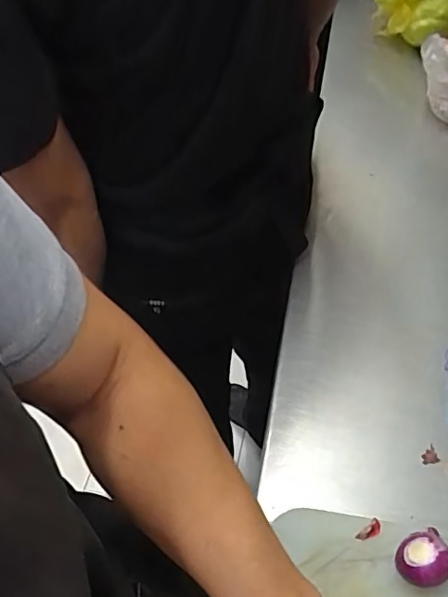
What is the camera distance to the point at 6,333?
28.8cm

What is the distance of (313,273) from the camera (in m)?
0.76

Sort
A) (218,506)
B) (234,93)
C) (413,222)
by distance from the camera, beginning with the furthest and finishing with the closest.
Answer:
1. (413,222)
2. (234,93)
3. (218,506)

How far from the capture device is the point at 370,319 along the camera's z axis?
2.291 feet

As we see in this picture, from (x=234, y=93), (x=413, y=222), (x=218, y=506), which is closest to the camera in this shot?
(x=218, y=506)

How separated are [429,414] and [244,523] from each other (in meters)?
0.34

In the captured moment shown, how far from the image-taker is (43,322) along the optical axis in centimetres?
30.4

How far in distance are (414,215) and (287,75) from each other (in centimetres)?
32.2

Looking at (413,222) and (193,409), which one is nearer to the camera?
(193,409)

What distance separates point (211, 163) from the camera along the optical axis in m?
0.65

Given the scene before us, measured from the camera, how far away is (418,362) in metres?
0.64

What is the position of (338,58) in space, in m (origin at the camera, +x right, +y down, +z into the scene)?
(0.241, -0.458, 1.194)

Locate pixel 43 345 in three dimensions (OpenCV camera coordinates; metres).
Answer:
(-0.093, 0.028, 0.306)

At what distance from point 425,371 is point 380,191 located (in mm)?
353

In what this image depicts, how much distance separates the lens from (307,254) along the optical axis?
30.44 inches

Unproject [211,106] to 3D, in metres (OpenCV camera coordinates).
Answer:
(-0.004, -0.180, 0.601)

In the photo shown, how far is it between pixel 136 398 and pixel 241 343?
734 millimetres

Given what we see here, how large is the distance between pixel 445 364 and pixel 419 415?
8.1 cm

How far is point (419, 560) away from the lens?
410 mm

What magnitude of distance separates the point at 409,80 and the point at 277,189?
531 millimetres

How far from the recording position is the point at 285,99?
59.7 cm

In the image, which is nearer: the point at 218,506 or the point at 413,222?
the point at 218,506
